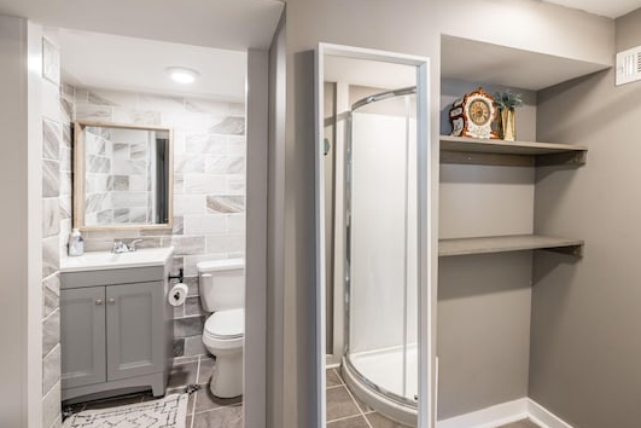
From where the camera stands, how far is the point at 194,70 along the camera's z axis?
6.67ft

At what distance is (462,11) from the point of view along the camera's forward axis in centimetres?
123

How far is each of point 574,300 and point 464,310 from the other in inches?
23.4

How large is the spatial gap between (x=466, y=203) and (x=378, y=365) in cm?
101

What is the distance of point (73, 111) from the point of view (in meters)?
2.33

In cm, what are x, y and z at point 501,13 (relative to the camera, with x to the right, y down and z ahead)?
(77, -84, 128)

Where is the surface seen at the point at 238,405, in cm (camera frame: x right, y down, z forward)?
(-52, 124, 220)

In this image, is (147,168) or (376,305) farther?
(147,168)

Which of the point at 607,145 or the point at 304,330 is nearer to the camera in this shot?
the point at 304,330

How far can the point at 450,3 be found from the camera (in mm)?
1214

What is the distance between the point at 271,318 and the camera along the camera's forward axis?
4.60 ft

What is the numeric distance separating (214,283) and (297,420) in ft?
4.95

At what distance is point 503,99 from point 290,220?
134 centimetres

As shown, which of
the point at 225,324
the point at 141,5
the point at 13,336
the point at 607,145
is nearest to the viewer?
the point at 141,5

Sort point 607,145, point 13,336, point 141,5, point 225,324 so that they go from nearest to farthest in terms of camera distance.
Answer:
point 141,5
point 13,336
point 607,145
point 225,324

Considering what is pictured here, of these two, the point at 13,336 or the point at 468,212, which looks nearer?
the point at 13,336

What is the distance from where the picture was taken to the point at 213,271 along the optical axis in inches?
98.0

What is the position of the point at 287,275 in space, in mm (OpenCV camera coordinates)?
(-109, 208, 1139)

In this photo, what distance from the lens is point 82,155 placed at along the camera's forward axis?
235 centimetres

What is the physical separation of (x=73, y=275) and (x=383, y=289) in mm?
1844

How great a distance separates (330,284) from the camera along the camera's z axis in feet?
4.02

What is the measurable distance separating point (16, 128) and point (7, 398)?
1.00 m

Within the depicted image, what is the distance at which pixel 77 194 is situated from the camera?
233 centimetres
